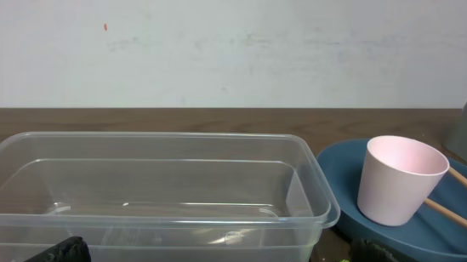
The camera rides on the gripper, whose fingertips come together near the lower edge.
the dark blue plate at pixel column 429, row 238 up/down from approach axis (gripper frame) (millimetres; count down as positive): +143
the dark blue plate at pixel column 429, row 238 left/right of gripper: right
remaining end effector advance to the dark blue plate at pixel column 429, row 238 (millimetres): 158
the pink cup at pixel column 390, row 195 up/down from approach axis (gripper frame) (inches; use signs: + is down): +3.6
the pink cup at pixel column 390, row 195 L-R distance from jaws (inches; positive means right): +7.0
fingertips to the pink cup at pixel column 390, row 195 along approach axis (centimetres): 16.6
